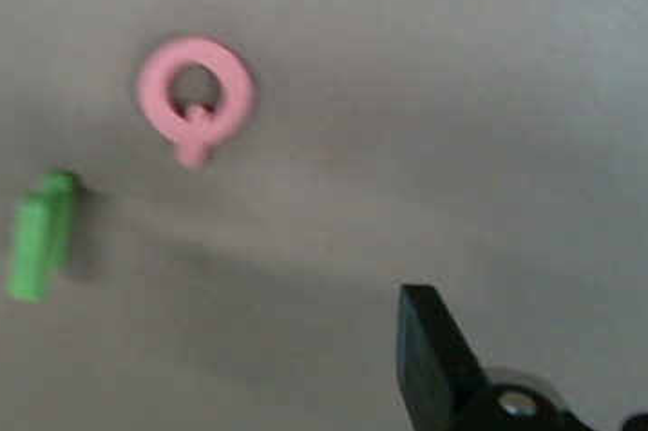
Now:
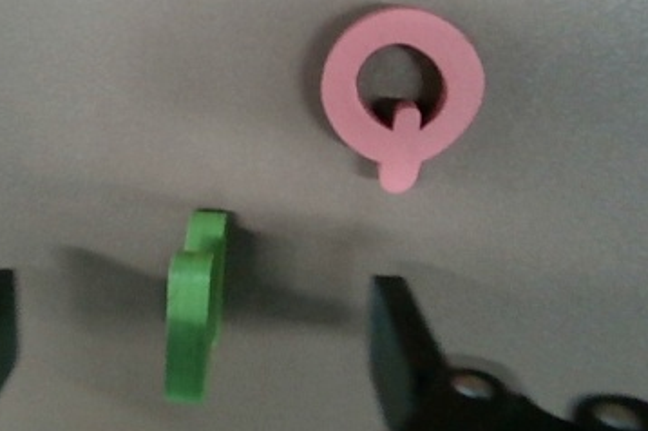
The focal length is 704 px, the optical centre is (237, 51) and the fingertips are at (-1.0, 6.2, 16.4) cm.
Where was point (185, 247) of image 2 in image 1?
[36, 190]
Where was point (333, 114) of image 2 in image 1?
[147, 107]
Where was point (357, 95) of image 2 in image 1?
[163, 95]
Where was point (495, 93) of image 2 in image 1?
[262, 101]
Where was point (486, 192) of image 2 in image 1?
[254, 171]
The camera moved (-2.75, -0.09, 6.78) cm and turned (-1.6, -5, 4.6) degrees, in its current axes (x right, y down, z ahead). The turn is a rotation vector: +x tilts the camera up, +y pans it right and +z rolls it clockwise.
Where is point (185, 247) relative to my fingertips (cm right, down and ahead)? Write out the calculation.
In image 1: (36, 190)
Lens distortion: small
With the camera's turn undone = (36, 190) rotated by (1.6, 5, -4.6) degrees = (112, 180)
Disparity in x = 112 - 185 = -73 px
Pixels from centre = 112 - 237 = -125 px
Depth = (focal length × move right - pixels from centre × move ahead) / disparity = (704 × (-2.75) - (-125) × 6.78) / (-73) = (-1936 - (-847.5)) / (-73) = -1088.5 / (-73) = 14.9 cm
Right of the camera = (x - centre x) × depth / focal length = (185 - 237) × 14.9 / 704 = -1.1 cm
Down from the camera = (y - centre y) × depth / focal length = (247 - 51) × 14.9 / 704 = 4.1 cm
Offset = (right, down, depth) - fingertips = (-1.1, 4.1, 14.9) - (-1.0, 6.2, 16.4) = (-0.1, -2.1, -1.5) cm
Between the fingers? no
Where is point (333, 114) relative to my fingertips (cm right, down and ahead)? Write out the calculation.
In image 1: (147, 107)
Lens distortion: small
With the camera's turn undone = (147, 107) rotated by (1.6, 5, -4.6) degrees = (213, 91)
Disparity in x = 213 - 333 = -120 px
Pixels from centre = 213 - 237 = -24 px
Depth = (focal length × move right - pixels from centre × move ahead) / disparity = (704 × (-2.75) - (-24) × 6.78) / (-120) = (-1936 - (-162.72)) / (-120) = -1773.28 / (-120) = 14.8 cm
Right of the camera = (x - centre x) × depth / focal length = (333 - 237) × 14.8 / 704 = 2.0 cm
Down from the camera = (y - centre y) × depth / focal length = (114 - 51) × 14.8 / 704 = 1.3 cm
Offset = (right, down, depth) - fingertips = (2.0, 1.3, 14.8) - (-1.0, 6.2, 16.4) = (3.0, -4.9, -1.6) cm
Between the fingers? no
